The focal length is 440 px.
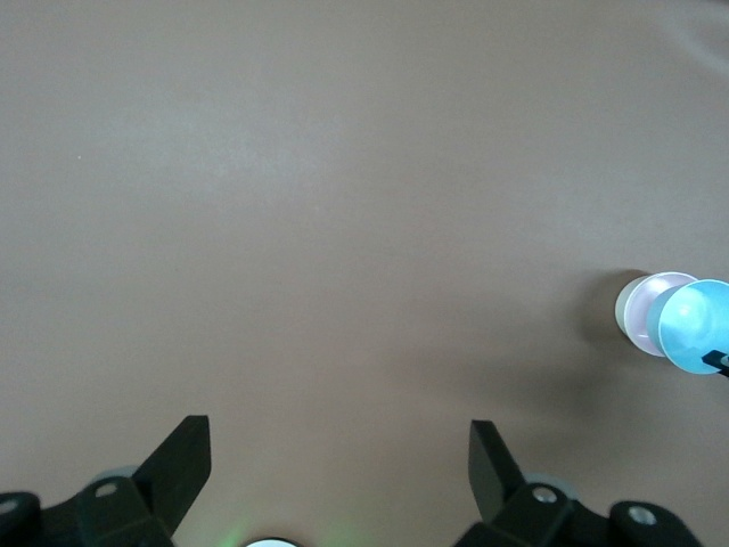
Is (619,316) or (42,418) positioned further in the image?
(42,418)

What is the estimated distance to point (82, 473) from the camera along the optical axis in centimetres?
68.9

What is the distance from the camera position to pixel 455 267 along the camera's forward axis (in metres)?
0.65

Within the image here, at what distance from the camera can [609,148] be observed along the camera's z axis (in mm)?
627

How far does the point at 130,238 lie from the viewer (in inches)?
25.32

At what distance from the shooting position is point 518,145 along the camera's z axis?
0.63 meters

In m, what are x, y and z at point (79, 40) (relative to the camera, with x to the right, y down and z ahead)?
(-0.402, -0.331, 0.609)

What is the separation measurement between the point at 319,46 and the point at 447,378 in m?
0.51

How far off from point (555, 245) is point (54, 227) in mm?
735

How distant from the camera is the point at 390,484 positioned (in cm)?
68.9

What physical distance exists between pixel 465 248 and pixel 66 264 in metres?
0.59

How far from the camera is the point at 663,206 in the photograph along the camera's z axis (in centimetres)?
63.6

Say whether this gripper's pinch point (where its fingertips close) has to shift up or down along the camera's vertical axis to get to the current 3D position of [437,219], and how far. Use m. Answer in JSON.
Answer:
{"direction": "up", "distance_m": 0.148}

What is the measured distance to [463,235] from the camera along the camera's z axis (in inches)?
25.29

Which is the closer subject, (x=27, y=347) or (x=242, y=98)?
(x=242, y=98)

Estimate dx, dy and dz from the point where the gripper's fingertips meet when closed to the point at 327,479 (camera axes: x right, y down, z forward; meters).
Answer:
(-0.053, 0.252, 0.524)

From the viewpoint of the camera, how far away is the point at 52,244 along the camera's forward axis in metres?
0.64

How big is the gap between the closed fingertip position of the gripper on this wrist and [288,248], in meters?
0.50

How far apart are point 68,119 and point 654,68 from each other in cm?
83.0

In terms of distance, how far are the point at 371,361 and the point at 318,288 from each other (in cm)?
13.6

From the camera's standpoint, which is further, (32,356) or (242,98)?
(32,356)

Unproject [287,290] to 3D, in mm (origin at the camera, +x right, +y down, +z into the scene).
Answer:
(-119, 17, 652)

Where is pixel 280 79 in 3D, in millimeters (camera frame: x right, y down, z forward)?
(-122, -279, 615)

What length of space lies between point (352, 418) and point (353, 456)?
0.06 meters

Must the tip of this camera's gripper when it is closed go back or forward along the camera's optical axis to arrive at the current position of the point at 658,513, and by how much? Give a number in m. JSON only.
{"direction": "back", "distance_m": 0.070}
